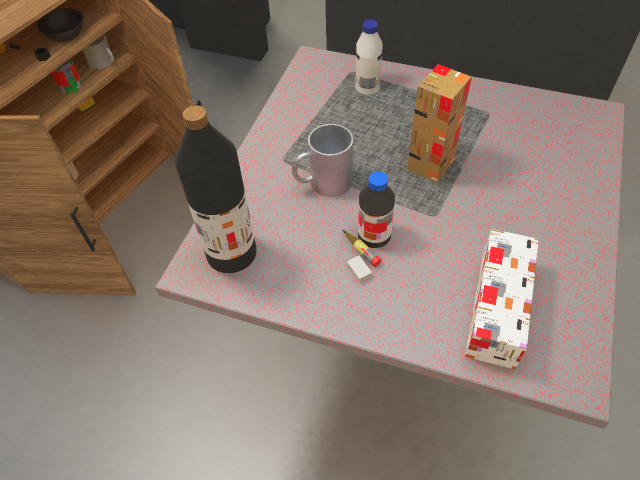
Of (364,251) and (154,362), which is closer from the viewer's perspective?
(364,251)

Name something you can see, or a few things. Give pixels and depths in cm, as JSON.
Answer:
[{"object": "bottle", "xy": [368, 59], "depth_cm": 116.5}]

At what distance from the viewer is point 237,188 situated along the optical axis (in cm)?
83.8

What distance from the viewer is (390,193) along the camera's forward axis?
3.004 feet

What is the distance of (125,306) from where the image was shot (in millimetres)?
1936

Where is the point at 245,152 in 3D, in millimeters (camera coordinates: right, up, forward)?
(-148, 174, 1144)

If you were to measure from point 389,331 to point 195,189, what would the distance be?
365 millimetres

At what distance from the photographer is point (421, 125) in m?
1.00

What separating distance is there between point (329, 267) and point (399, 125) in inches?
14.76

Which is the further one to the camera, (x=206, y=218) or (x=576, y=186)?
(x=576, y=186)

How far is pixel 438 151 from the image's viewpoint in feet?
3.33

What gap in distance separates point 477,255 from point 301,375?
3.082ft

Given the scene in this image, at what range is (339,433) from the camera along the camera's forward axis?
1.66 m

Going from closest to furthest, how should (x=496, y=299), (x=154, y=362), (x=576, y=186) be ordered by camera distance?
1. (x=496, y=299)
2. (x=576, y=186)
3. (x=154, y=362)

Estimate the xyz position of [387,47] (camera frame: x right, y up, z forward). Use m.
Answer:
(0.179, 0.510, 1.526)

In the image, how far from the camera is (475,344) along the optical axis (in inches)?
32.65

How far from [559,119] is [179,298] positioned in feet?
2.71

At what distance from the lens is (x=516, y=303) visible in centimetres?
84.0
